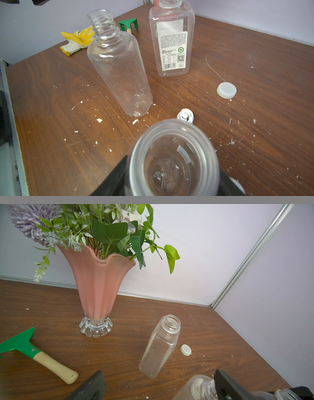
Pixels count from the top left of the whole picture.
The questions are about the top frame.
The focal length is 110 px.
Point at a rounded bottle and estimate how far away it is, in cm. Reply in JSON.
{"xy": [118, 71], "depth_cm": 16.0}
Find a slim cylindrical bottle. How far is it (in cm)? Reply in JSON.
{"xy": [173, 157], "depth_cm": 7.9}
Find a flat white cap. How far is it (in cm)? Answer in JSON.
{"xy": [227, 90], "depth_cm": 26.6}
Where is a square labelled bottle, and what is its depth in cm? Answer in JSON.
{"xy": [171, 43], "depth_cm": 23.8}
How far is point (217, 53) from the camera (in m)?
0.361
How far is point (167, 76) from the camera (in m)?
0.310
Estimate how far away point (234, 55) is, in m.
0.348
